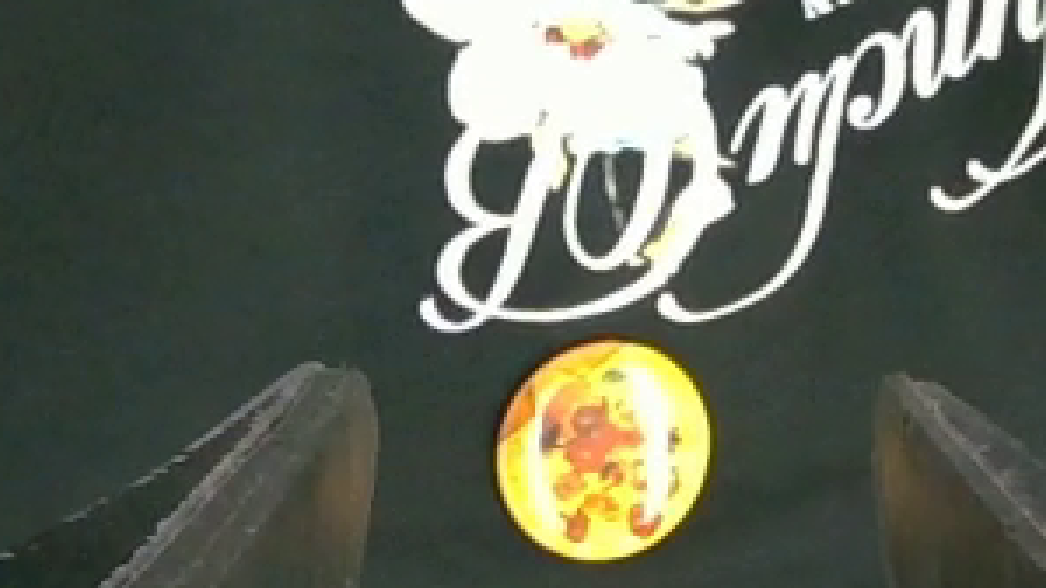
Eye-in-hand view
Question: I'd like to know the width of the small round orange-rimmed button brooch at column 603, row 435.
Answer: About 4.3 centimeters.

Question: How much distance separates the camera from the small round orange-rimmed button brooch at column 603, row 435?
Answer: Looks like 26.9 centimeters.

